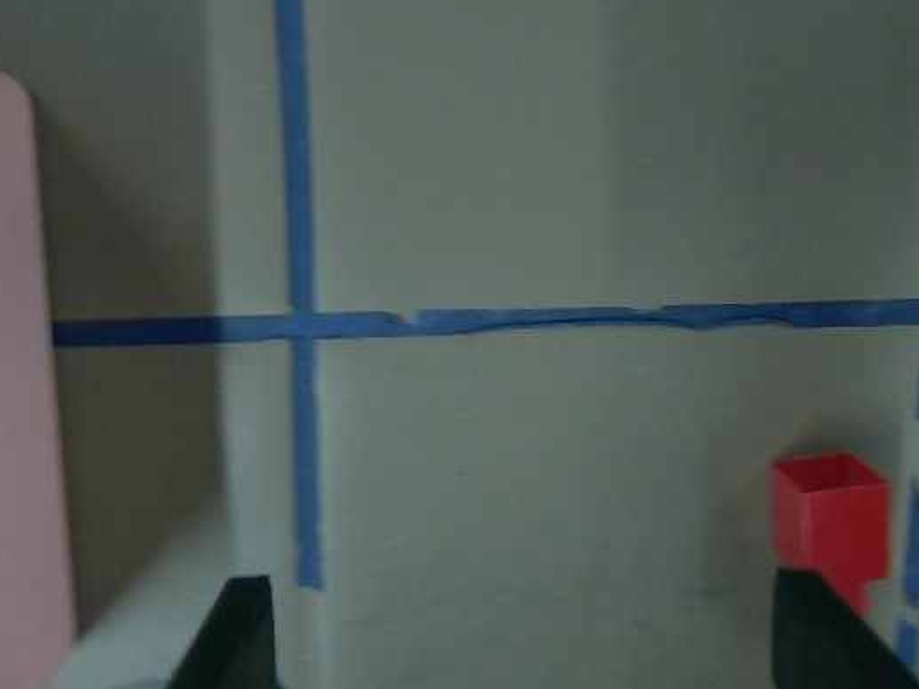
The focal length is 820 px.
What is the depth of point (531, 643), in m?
0.323
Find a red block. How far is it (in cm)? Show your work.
Pixel: (829, 497)
Edges: (774, 532), (889, 532)
Size in pixels = 889 − 774 = 115 px
Real size ≈ 4.0 cm
Distance = focal length × real size / size in pixels = 820 × 4.0 / 115 = 28.5 cm
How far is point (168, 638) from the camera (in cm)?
31.8
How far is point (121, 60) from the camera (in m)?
0.279
